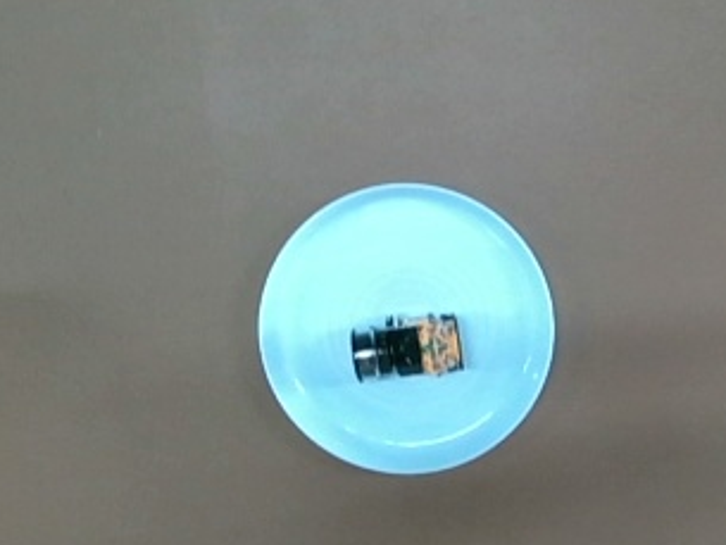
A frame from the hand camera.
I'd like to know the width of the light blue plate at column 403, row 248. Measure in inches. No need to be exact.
7 inches wide.
